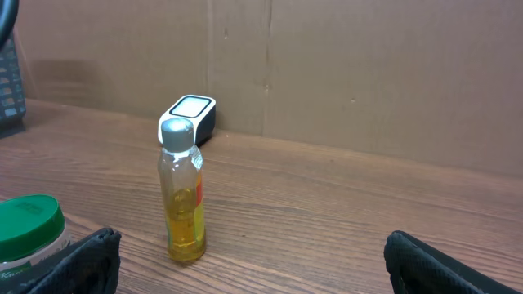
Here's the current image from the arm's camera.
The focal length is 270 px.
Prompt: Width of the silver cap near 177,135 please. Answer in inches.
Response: Something like 1.2 in.

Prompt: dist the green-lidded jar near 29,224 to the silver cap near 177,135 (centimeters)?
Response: Looks like 15.1 cm.

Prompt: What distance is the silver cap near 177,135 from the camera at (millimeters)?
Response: Around 254 mm.

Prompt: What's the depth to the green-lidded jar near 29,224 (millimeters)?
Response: Depth: 233 mm.

